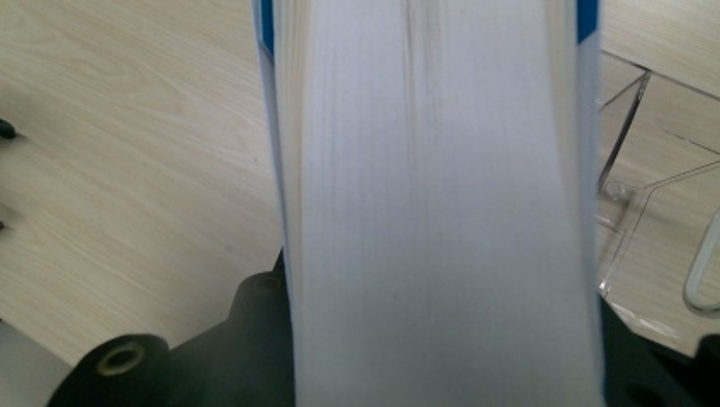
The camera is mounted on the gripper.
estimated depth of point (661,70): 0.34 m.
estimated depth of point (483,356): 0.06 m.
estimated depth of point (87,36): 0.39 m.
estimated depth of point (522,360): 0.06 m.
